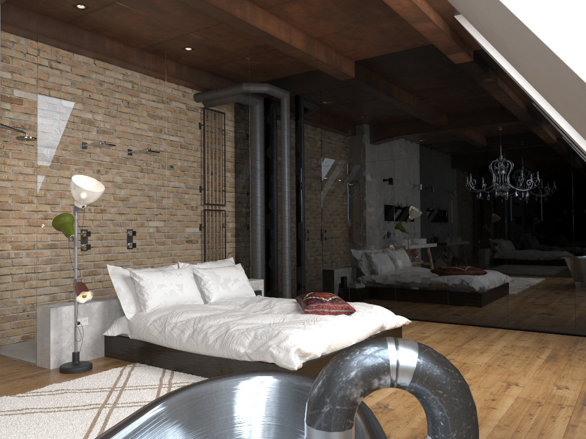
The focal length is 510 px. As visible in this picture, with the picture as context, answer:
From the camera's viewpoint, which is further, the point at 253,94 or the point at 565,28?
the point at 253,94

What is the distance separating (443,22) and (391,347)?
4783 millimetres

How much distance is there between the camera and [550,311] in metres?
5.39

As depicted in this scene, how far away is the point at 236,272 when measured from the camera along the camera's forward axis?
550 centimetres

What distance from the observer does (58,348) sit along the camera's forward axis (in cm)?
418

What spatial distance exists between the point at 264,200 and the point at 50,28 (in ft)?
12.7

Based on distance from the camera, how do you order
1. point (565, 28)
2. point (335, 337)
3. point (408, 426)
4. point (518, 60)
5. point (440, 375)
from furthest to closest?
point (335, 337)
point (408, 426)
point (518, 60)
point (440, 375)
point (565, 28)

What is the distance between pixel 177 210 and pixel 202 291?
99 centimetres

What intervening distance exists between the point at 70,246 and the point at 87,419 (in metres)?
1.95

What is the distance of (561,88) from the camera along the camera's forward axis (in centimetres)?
127

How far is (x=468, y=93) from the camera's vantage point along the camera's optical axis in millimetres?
5909

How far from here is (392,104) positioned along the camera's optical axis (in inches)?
254

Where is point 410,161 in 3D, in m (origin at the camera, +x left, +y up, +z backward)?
(-1.46, 0.72, -6.30)

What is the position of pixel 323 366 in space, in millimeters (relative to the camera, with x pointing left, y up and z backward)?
(-215, -1049, -3626)

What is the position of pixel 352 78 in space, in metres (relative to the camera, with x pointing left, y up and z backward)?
(-0.80, 1.89, -6.77)

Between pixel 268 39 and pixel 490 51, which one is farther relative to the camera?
pixel 268 39

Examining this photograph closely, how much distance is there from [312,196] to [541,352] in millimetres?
3562

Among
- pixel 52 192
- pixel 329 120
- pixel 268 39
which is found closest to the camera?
pixel 52 192

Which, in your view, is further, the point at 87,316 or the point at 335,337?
the point at 87,316

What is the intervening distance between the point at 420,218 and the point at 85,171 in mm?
3826

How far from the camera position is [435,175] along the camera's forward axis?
6.12 metres

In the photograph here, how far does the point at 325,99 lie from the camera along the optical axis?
23.0 ft

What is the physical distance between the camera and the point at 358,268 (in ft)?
21.9
